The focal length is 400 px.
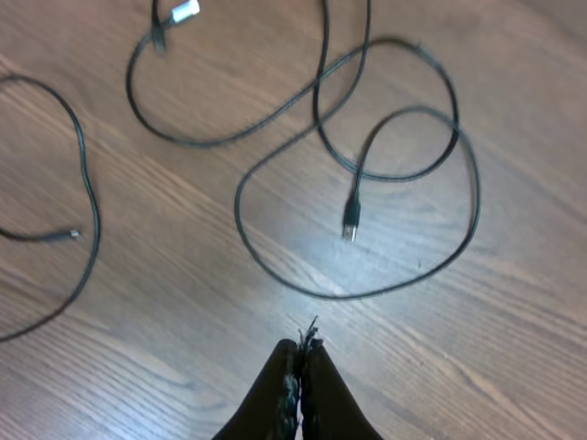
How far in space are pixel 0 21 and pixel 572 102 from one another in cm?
60.6

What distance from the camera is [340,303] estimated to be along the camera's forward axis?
0.407 meters

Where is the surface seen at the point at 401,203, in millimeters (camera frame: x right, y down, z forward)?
(114, -17, 415)

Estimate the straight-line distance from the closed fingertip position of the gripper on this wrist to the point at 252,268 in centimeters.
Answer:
31.2

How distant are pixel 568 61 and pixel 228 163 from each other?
39.3cm

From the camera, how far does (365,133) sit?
0.415 meters

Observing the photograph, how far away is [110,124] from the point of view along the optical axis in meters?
0.402

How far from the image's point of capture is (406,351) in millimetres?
409

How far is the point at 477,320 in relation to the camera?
41.5cm

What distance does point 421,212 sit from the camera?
41.6 cm

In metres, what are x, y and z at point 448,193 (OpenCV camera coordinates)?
(0.165, -0.028, 0.418)

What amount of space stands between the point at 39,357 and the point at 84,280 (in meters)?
0.085

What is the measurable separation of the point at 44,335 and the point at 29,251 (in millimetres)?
83

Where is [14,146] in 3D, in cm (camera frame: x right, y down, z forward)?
(-27.4, -7.3, 39.6)

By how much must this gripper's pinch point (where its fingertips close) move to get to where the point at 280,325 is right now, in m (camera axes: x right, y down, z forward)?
(-0.015, 0.073, 0.308)

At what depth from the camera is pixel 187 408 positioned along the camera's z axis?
0.395 meters

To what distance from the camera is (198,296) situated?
400 mm

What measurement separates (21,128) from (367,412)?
0.449 m

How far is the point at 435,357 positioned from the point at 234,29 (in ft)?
1.316

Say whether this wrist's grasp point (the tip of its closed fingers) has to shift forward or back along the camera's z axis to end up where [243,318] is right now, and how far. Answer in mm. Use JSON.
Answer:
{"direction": "forward", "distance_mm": 306}

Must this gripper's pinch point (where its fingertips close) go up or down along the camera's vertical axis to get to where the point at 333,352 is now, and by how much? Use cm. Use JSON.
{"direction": "down", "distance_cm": 10.2}

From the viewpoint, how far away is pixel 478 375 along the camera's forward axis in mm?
413
